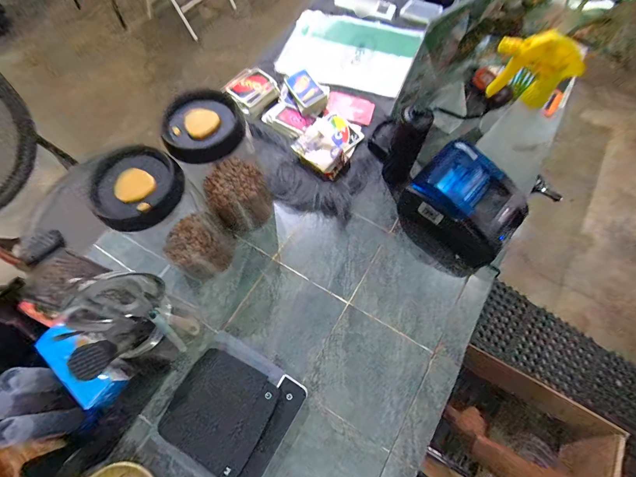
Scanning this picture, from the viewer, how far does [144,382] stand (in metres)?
0.433

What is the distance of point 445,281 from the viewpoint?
19.79 inches

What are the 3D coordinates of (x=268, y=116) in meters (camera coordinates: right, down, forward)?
(-0.101, -0.250, 0.612)

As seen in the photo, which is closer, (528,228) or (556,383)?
(556,383)

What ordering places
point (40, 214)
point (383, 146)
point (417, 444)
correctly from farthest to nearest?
1. point (40, 214)
2. point (383, 146)
3. point (417, 444)

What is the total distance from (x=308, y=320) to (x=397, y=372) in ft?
0.508

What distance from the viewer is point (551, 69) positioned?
1.178 ft

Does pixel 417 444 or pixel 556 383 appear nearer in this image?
pixel 417 444

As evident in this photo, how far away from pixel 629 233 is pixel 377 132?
64.93 inches

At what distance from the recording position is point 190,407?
15.67 inches

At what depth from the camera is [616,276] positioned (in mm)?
1395

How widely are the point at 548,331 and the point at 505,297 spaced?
0.685 feet

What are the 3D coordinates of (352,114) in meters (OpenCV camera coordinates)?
(0.071, -0.256, 0.618)

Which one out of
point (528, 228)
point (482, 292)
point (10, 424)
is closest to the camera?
point (10, 424)

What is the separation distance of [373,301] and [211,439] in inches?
11.68

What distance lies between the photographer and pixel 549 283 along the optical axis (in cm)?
139.4

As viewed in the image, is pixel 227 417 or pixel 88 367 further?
pixel 227 417

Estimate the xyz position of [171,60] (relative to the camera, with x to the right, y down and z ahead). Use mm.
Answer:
(-1068, -1295, 2184)

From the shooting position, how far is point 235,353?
1.403ft

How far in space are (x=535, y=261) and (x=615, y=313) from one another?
36.6 centimetres

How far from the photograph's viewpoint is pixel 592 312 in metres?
1.322

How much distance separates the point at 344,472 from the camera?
40.1cm

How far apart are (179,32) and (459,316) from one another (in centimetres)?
248.0
